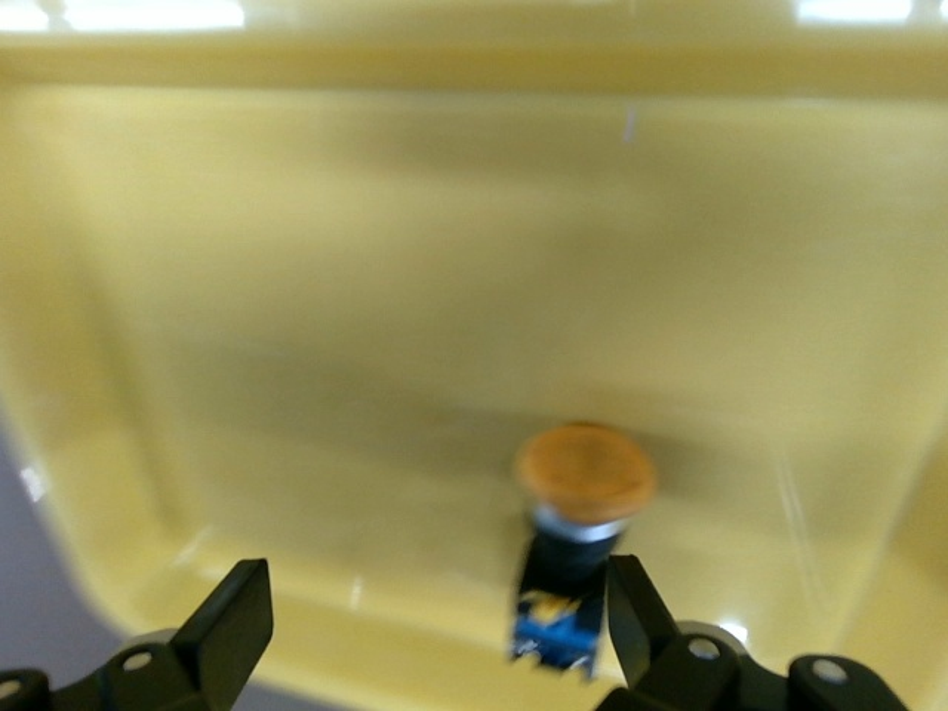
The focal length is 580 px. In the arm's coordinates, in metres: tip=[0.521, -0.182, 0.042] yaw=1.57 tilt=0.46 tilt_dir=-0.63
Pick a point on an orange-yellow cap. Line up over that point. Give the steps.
Orange-yellow cap: at (582, 482)
Spot straight below the gripper: (481, 468)
Gap right in the picture ≈ 0.036 m
Gap up in the picture ≈ 0.020 m, after correcting for the viewing angle (in raw pixels, the point is below the landing spot)
Picture right, in the arm's axes = (cos(yaw), sin(yaw)) = (cos(1.57), sin(1.57)) = (0.001, 1.000)
Picture up, in the arm's axes = (-sin(yaw), cos(yaw)) = (-1.000, 0.001)
Move = gap right × picture right + gap up × picture up = 0.036 × (0.001, 1.000) + 0.020 × (-1.000, 0.001) = (-0.020, 0.036) m
Goal = tip + move = (0.521, -0.182) + (-0.020, 0.036) = (0.501, -0.146) m
Length of the move = √((-0.020)² + 0.036²) = 0.041 m
Already lined up (within 0.02 m)? 0.041 ≥ 0.02, so no
